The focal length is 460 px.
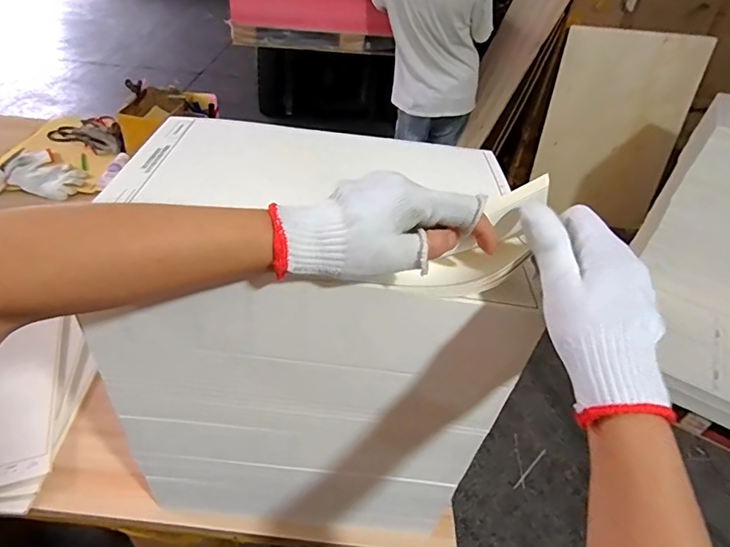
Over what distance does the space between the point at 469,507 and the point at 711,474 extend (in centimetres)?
89.7

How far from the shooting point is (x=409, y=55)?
2086 mm

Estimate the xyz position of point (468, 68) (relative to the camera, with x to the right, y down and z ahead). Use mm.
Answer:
(441, -885, 2020)

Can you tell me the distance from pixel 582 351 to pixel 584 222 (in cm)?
9.2

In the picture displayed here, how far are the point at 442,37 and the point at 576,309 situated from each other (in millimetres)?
1966

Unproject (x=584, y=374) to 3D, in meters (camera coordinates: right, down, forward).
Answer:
(0.129, 0.060, 0.280)

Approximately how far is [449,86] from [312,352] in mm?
1973

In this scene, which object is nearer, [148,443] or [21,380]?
[148,443]

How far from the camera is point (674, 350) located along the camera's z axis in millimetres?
1885

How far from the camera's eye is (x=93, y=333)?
0.374 metres

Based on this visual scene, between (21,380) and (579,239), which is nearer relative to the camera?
(579,239)

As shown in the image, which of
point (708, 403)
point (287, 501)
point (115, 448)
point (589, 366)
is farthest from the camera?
point (708, 403)

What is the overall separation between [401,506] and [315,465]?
0.154 metres

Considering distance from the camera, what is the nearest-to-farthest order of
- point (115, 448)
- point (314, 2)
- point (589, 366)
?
point (589, 366) → point (115, 448) → point (314, 2)

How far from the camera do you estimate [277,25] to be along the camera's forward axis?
2205 millimetres

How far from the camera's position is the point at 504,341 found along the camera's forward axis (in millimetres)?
371

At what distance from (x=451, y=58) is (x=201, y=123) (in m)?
1.746

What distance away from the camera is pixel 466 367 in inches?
15.45

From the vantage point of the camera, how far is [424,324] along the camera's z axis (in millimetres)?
364

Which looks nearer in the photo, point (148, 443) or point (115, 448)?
point (148, 443)

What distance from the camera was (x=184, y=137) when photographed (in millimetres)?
488

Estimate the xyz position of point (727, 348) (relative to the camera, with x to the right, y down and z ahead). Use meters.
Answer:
(1.321, 0.278, 1.770)

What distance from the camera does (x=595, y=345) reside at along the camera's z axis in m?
0.277
